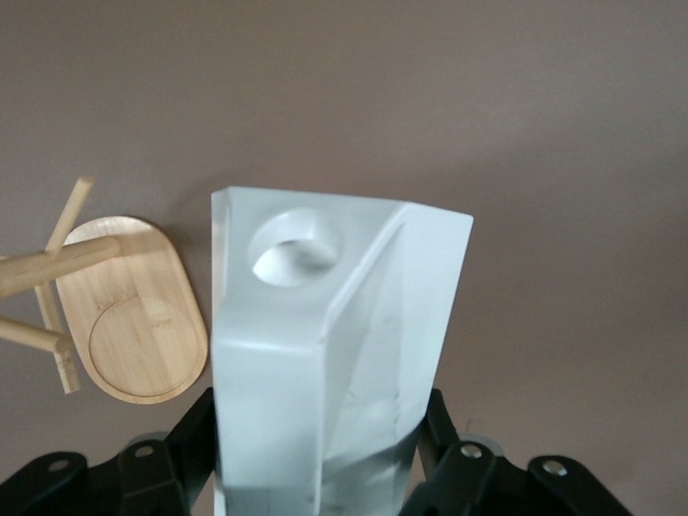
1. Is the cup at (323, 355) at a shallower depth than the spot at (29, 161)?
A: Yes
B: No
A: Yes
2. Depth check: which is nearer the camera, the spot at (440, 270) or the spot at (539, 49)?
A: the spot at (539, 49)
B: the spot at (440, 270)
B: the spot at (440, 270)
3. Taking depth into account, what's the distance between the cup at (323, 355) and the spot at (29, 161)?
A: 23.4 centimeters
B: 103.3 centimeters
C: 49.1 centimeters
C: 49.1 centimeters
4. closest to cam between the spot at (23, 493) and the spot at (434, 122)?
A: the spot at (434, 122)
B: the spot at (23, 493)
B: the spot at (23, 493)
5. What's the z-distance of the spot at (536, 226) from the camera?
A: 182.6 centimeters
B: 98.8 centimeters
C: 53.4 centimeters
C: 53.4 centimeters
6. The spot at (224, 119) is how far from the camera?
A: 96.4 centimeters
B: 45.6 centimeters
B: 45.6 centimeters
